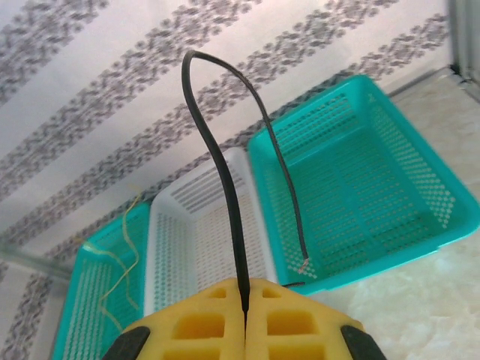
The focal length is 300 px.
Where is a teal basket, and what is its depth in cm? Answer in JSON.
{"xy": [382, 202], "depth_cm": 49.8}
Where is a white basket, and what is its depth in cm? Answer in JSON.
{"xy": [190, 251], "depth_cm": 68.2}
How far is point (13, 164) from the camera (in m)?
0.646
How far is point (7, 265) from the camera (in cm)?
83.9
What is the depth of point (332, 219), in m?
0.534
